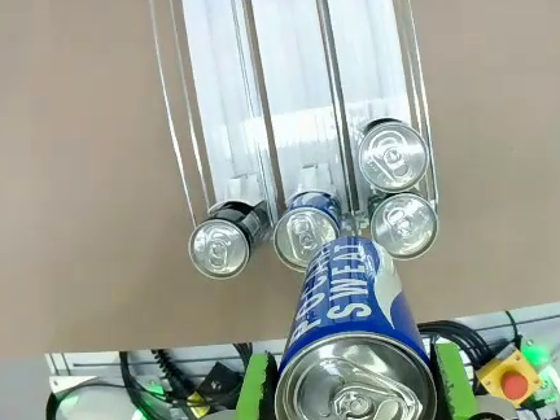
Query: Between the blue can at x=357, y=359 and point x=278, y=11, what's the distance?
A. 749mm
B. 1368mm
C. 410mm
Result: C.
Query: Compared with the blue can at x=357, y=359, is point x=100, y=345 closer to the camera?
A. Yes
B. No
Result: B.
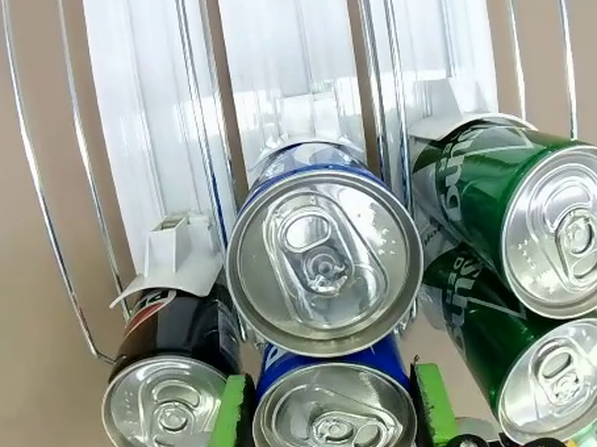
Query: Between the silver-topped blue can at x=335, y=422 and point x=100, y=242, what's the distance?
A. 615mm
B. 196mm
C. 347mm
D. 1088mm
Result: B.
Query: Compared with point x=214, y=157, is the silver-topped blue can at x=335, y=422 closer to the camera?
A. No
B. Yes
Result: B.
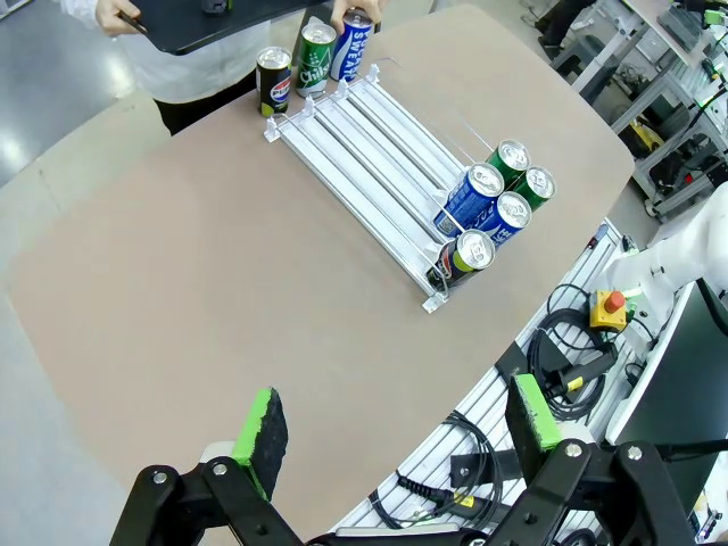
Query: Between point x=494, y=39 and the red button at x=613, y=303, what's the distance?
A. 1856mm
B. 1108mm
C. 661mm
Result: C.
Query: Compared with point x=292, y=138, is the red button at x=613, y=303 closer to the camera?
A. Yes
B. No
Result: B.
